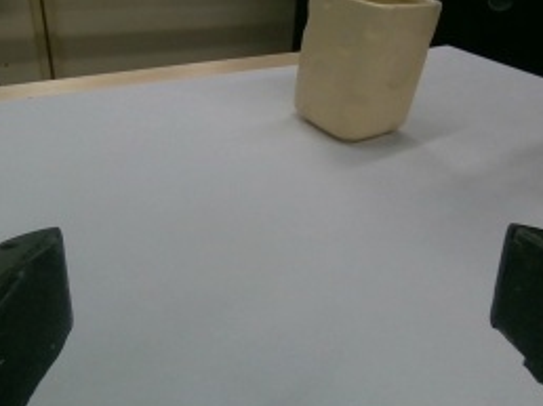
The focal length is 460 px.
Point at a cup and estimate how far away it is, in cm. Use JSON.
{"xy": [363, 59], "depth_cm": 33.6}
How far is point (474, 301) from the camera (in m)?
0.24
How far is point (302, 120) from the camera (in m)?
0.41
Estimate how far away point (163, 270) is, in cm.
23.9
